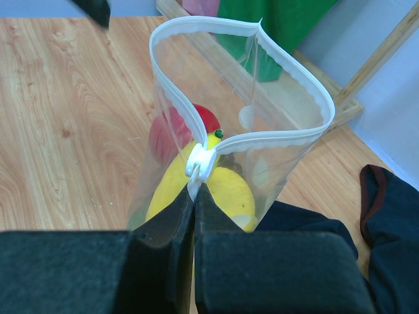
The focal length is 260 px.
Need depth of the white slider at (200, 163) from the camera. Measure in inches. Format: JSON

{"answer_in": 5}

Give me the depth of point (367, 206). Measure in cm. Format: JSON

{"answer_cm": 47}

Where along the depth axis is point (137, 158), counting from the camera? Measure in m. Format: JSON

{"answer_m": 0.41}

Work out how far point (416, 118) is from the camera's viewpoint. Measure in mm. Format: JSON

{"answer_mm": 520}

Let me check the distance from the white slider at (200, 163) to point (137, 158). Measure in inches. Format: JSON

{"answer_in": 12}

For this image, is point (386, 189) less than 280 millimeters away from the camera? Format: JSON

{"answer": false}

